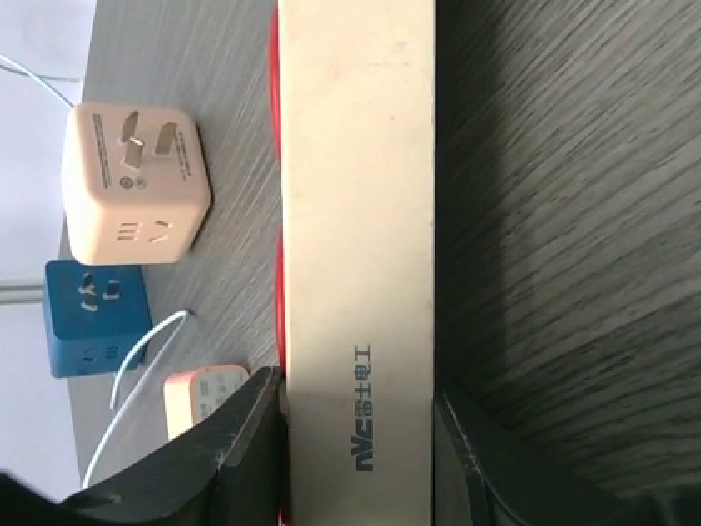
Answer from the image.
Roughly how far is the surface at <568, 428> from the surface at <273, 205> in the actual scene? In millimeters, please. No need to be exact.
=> 150 mm
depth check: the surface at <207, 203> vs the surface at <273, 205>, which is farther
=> the surface at <207, 203>
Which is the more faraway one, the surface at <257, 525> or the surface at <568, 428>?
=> the surface at <568, 428>
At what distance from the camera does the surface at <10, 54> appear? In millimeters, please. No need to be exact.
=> 574 mm
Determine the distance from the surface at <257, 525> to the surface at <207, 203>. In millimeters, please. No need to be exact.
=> 221 mm
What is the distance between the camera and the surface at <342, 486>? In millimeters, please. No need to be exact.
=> 124 mm
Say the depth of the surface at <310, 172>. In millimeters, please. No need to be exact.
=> 120 mm
